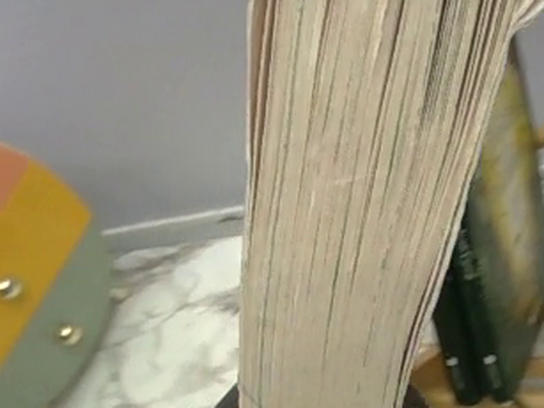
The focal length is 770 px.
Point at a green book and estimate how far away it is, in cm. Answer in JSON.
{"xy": [502, 249], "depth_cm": 43.3}
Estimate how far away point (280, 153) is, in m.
0.108
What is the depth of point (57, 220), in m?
0.699
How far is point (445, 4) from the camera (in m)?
0.102
